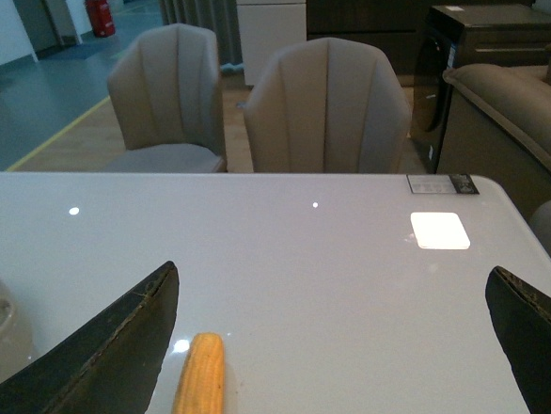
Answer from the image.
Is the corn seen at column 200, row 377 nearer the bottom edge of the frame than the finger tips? Yes.
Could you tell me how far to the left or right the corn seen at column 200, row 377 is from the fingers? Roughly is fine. Laterally, the corn seen at column 200, row 377 lies away from the gripper tips by 0.11m to the left.
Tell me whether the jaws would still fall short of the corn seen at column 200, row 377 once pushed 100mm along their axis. Yes
